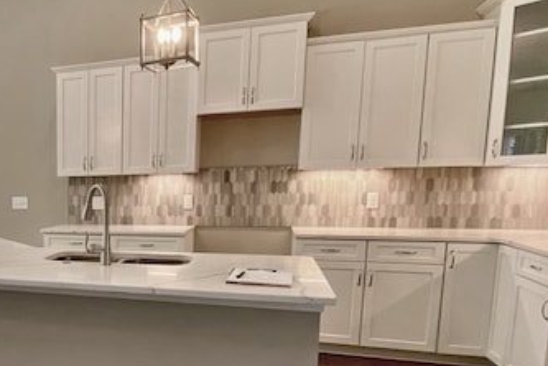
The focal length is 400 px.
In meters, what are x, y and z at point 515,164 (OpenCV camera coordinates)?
(1.50, -0.12, 3.14)

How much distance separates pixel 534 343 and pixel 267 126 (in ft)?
7.19

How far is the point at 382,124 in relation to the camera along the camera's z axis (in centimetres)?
324

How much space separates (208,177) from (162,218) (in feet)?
1.90

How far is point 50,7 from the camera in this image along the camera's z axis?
3.53 metres

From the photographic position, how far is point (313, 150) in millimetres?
3276

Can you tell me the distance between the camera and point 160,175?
352 cm

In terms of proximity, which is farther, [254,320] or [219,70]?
[219,70]

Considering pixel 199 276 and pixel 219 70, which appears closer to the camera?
pixel 199 276

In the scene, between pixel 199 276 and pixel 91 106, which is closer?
pixel 199 276

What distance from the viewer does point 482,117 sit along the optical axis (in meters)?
3.20

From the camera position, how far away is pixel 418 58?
3186 mm

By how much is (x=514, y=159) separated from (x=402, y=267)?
1.00 m

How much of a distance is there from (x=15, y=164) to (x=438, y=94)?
376cm

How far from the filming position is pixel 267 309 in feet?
5.31

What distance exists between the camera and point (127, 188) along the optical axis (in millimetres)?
3576

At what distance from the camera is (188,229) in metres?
3.28

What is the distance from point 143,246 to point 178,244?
303mm

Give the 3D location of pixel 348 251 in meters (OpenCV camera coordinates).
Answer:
(0.47, 0.49, 3.09)

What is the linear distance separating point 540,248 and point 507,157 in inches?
28.1

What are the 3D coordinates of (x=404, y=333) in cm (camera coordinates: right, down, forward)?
(83, 105, 310)
